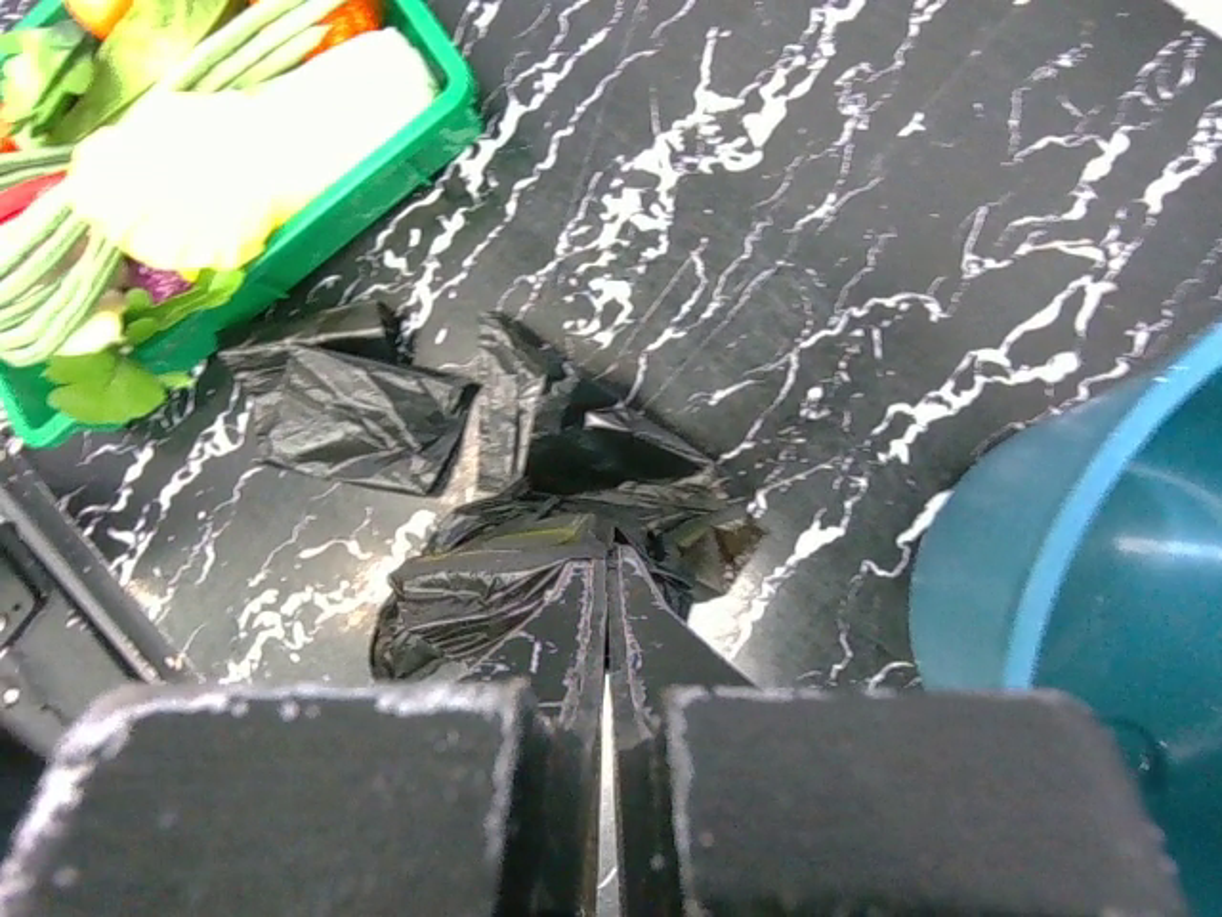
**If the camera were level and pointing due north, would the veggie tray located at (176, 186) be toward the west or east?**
west

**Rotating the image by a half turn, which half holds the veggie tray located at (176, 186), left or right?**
right

